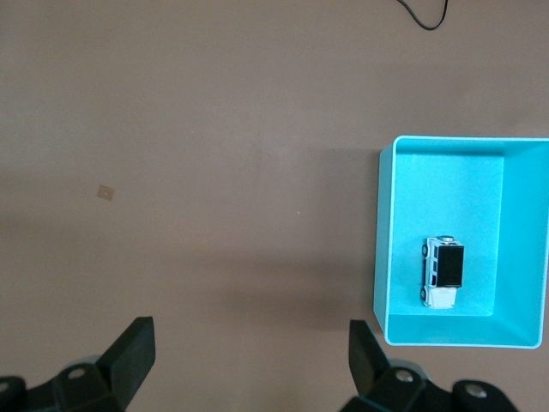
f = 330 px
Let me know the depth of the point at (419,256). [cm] 60.0 cm
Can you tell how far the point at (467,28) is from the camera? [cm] 57.6 cm
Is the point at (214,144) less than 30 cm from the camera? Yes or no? no
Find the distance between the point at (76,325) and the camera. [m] 0.620 m
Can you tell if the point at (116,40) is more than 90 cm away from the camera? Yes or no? no
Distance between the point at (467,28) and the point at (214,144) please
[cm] 49.0 cm
